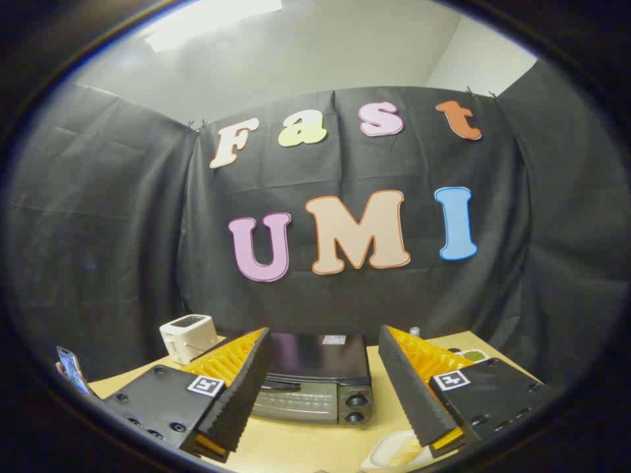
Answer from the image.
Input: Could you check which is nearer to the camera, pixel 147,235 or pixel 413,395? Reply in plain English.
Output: That would be pixel 413,395.
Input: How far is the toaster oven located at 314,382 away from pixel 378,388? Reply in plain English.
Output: Straight line: 30.3 cm.
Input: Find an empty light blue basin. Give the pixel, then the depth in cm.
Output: This image doesn't seem to have an empty light blue basin in it.
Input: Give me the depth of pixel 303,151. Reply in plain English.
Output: I'd say 82.9 cm.
